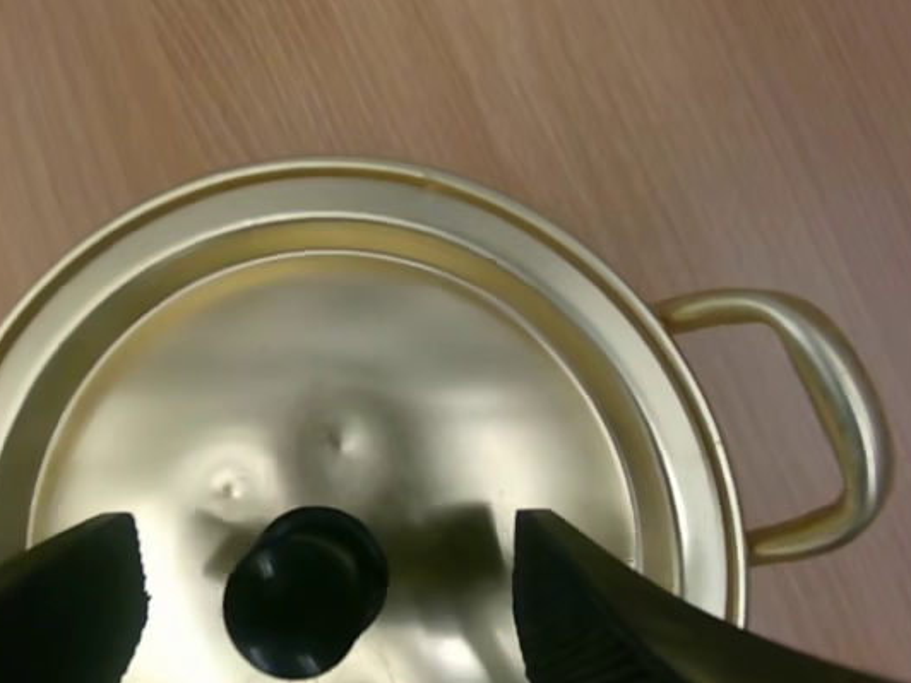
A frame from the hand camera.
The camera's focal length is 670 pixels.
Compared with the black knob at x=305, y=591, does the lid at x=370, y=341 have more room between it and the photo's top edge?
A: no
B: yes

A

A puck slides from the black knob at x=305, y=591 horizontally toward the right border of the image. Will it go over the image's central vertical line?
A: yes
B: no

A

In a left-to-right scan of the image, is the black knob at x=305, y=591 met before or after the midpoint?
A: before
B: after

A

